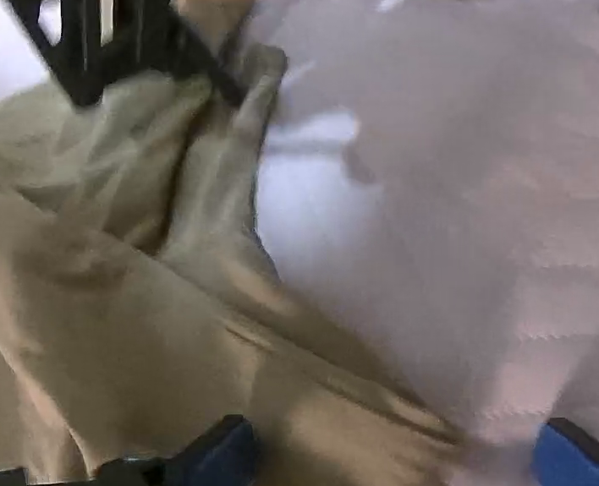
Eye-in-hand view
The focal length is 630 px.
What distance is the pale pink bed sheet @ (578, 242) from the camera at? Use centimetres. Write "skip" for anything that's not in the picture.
16.9 cm.

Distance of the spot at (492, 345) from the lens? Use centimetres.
16.7 cm.

